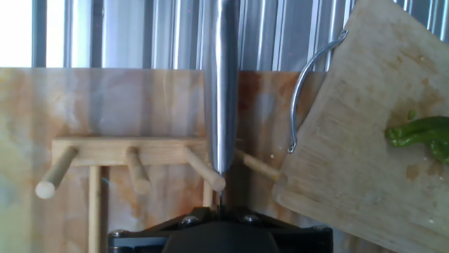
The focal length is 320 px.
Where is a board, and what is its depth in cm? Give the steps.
Position in the image: (368, 186)
Edge pixels: (355, 234), (433, 35)
Span in pixels = √((433 - 355)² + (234 - 35)²) = 214 px
True span ≈ 23.3 cm
Distance = focal length · true span / span in pixels = 320 · 23.3 / 214 = 34.8 cm
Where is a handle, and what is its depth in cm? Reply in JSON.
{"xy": [295, 98], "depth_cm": 30.9}
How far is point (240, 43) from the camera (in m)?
0.294
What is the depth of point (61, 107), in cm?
24.8
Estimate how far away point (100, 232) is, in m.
0.266
